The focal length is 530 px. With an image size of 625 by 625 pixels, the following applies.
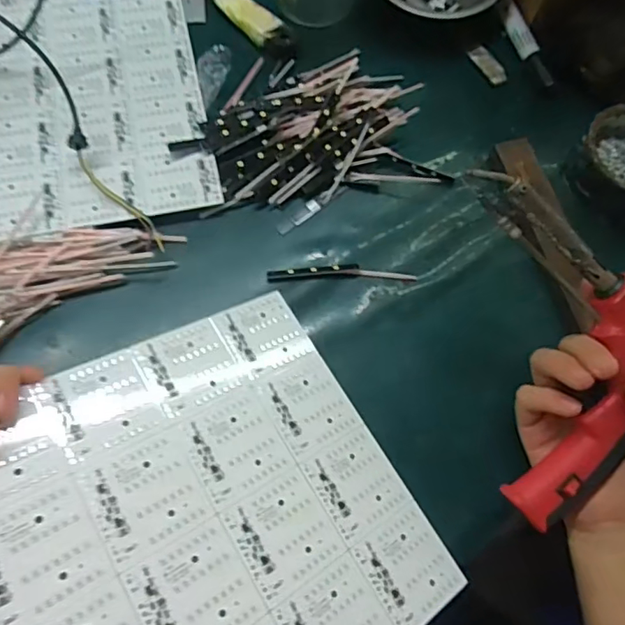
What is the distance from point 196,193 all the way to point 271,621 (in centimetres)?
28.8

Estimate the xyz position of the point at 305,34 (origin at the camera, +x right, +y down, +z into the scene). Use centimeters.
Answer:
(-0.6, -25.7, 49.3)

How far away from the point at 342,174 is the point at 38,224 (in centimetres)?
22.8

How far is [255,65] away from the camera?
462 millimetres

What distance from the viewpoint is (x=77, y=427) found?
0.971 feet

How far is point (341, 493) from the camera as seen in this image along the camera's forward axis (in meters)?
0.332

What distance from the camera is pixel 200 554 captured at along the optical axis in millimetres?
287

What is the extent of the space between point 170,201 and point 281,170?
88 mm

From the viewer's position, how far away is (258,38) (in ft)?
1.518

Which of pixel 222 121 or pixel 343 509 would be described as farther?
pixel 222 121

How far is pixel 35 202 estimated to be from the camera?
39.1 centimetres

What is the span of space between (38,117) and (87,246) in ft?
0.409

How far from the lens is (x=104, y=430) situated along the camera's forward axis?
301mm

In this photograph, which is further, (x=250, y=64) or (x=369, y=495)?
(x=250, y=64)

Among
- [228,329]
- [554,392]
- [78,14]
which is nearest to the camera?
[554,392]

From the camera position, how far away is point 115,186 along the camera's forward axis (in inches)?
15.75

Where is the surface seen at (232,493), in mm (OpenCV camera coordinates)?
(-46, 104, 308)

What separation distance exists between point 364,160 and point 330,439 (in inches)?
8.69

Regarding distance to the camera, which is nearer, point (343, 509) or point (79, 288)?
point (343, 509)

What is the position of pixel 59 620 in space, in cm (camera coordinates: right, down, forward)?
(-11.9, 14.4, 25.2)

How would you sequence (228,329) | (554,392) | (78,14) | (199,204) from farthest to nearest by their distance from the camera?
(78,14) > (199,204) > (228,329) > (554,392)

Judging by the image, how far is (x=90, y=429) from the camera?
0.978 feet

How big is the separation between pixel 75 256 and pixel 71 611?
225 mm
